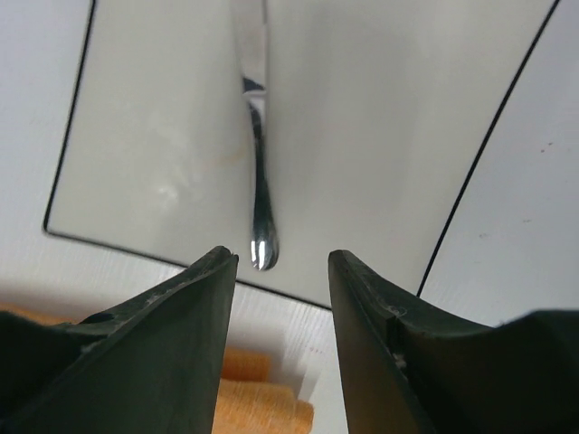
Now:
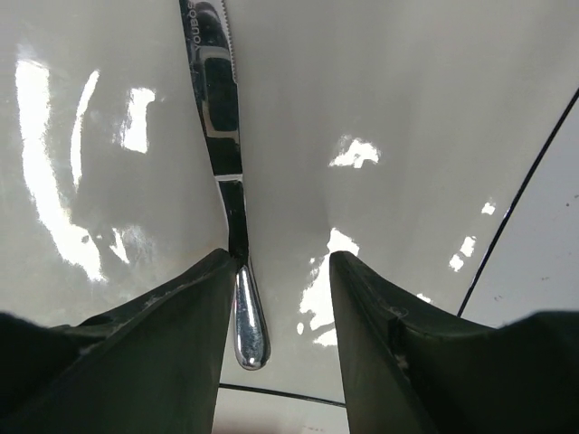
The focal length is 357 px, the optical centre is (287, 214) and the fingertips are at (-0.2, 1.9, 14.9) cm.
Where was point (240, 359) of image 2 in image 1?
[252, 261]
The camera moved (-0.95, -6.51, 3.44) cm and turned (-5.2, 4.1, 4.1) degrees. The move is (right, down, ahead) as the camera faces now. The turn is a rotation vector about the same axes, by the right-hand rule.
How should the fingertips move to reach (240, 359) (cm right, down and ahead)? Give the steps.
In image 1: (252, 261)
Lens distortion: small
Corrected for the turn = (252, 261) rotated by (5.2, -4.1, -4.1) degrees = (229, 232)
Disparity in y = 232 - 359 = -127 px
Pixels from centre = 232 - 214 = 18 px
Depth = (focal length * move down - pixels from centre * move ahead) / disparity = (357 * (-6.51) - 18 * 3.44) / (-127) = (-2324.07 - 61.92) / (-127) = -2385.99 / (-127) = 18.8 cm
Right of the camera = (x - centre x) * depth / focal length = (240 - 287) * 18.8 / 357 = -2.5 cm
Down from the camera = (y - centre y) * depth / focal length = (359 - 214) * 18.8 / 357 = 7.6 cm
From the fingertips = (right, down, depth) - fingertips = (-2.5, 7.6, 18.8) - (-0.2, 1.9, 14.9) = (-2.3, 5.7, 3.9) cm
Would closing now pinch that exact spot? no
